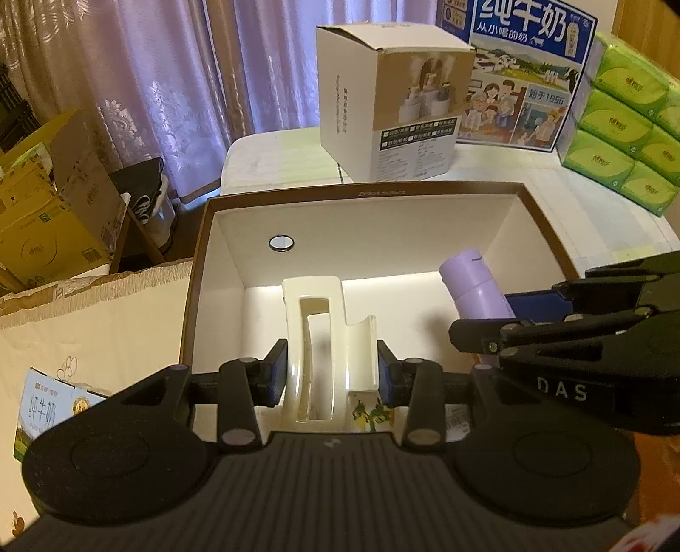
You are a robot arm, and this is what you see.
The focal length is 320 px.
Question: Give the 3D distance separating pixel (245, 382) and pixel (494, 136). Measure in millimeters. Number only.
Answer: 516

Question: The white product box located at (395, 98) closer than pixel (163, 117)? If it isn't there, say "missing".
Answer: yes

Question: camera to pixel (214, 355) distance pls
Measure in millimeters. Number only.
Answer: 190

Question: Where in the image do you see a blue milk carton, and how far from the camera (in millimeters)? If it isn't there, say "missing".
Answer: (527, 71), 332 mm

